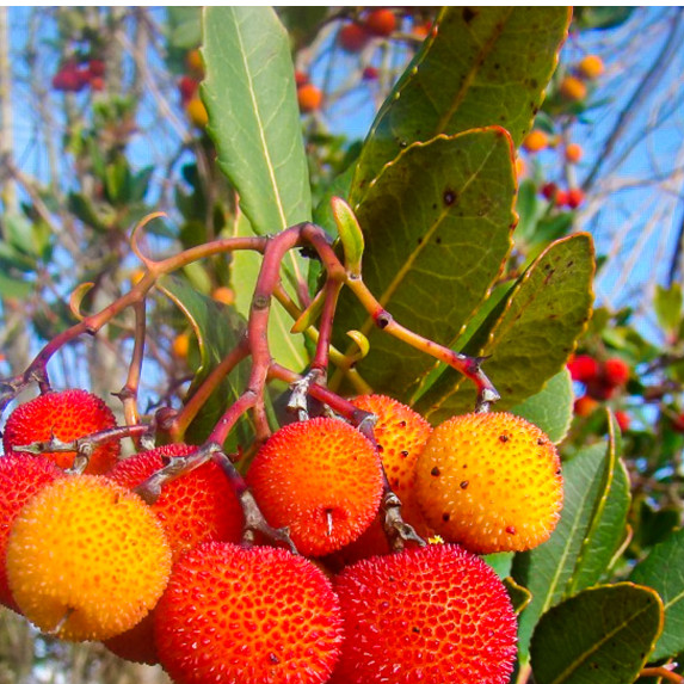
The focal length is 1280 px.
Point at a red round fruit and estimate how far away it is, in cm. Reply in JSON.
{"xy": [421, 638], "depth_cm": 14.8}
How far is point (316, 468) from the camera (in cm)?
14.9
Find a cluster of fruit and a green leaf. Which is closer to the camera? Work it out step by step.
Cluster of fruit: at (291, 591), depth ≈ 14.7 cm
Green leaf: at (430, 247), depth ≈ 17.2 cm
Compare the depths: 14.7 < 17.2
Closer: cluster of fruit
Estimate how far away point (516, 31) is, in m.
0.170
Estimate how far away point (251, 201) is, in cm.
19.0
